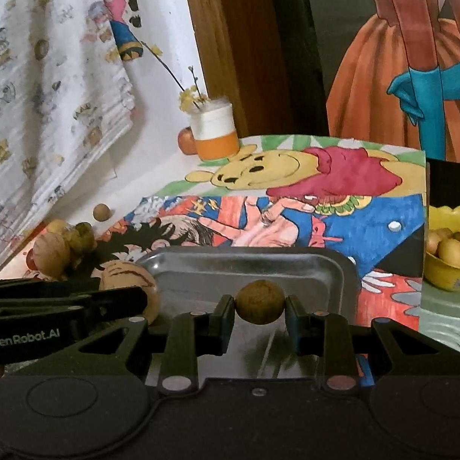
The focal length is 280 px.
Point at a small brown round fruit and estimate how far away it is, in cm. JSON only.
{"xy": [259, 300], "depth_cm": 12.2}
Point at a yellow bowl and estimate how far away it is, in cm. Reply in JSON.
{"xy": [459, 273], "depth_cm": 39.5}
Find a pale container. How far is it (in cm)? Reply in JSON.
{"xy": [456, 314], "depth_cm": 43.5}
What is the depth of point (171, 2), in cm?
42.7
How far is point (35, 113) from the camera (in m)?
0.29
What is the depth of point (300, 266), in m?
0.21
